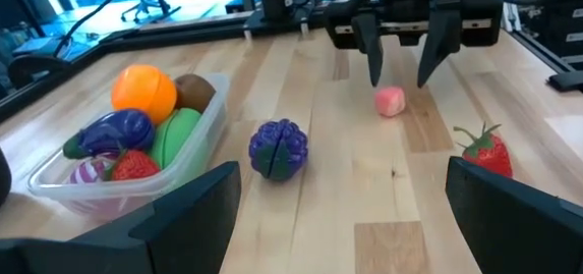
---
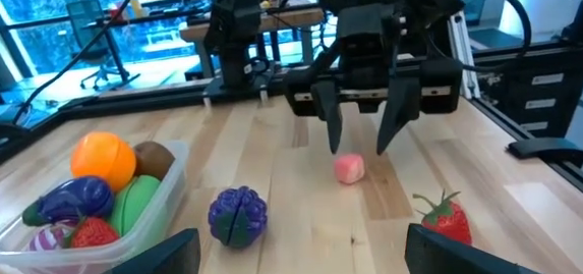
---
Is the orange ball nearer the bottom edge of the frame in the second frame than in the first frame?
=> yes
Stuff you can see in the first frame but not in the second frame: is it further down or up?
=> down
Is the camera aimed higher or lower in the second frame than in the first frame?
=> higher
